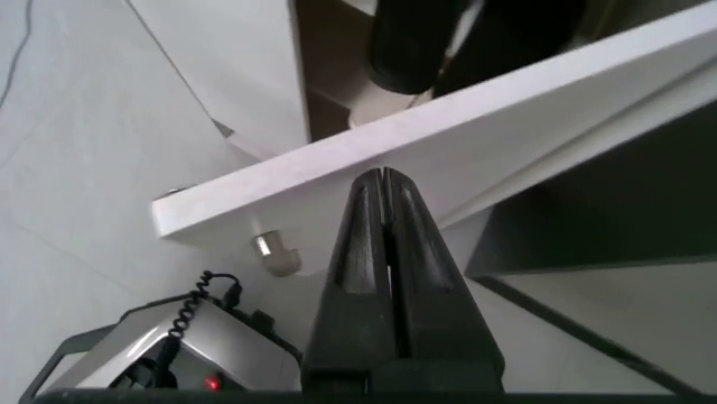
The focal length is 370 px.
measured depth of the surface at 245,282 - 33.8 inches
the surface at 113,314 distance to camera - 32.5 inches
direct distance the surface at 245,282–the surface at 113,314 - 11.9 inches
